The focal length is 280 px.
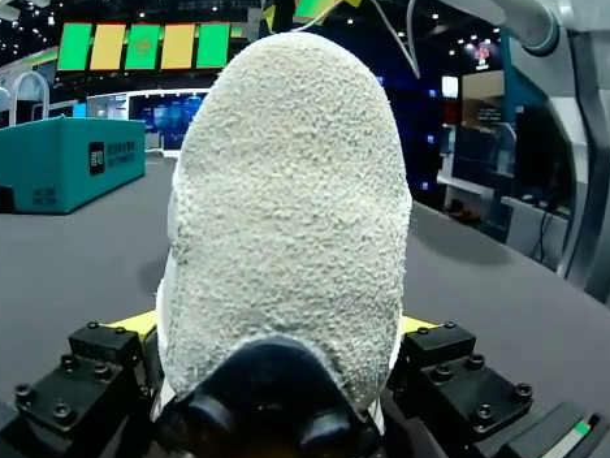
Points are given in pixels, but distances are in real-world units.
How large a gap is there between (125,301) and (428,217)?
425 millimetres

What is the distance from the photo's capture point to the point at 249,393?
0.178 ft

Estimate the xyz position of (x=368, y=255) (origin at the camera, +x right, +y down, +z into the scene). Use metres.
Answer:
(0.016, 0.007, 0.067)

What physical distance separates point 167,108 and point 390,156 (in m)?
6.136

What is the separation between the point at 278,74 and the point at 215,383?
78 millimetres

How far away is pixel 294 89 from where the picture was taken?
0.063 meters

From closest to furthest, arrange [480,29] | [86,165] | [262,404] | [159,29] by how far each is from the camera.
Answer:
[262,404] → [86,165] → [480,29] → [159,29]

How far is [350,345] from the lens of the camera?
65 millimetres

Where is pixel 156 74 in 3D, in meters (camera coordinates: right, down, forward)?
(-3.077, -3.236, 4.514)

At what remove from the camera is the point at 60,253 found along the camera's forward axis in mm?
189

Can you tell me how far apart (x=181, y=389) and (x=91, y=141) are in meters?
0.450

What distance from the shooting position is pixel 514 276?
22.7 centimetres

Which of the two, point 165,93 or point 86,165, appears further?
point 165,93

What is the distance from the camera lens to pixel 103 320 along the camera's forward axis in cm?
12.8

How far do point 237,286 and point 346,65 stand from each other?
0.065 m

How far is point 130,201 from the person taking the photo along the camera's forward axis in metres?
0.386

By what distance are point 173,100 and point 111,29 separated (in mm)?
2320

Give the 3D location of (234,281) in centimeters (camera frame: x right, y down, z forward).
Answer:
(-1.6, 1.2, 6.2)

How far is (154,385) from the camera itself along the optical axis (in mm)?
76

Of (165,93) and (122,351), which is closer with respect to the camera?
(122,351)

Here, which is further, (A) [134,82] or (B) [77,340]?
(A) [134,82]

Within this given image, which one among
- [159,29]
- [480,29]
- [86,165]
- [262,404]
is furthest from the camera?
[159,29]

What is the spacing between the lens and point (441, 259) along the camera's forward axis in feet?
0.869
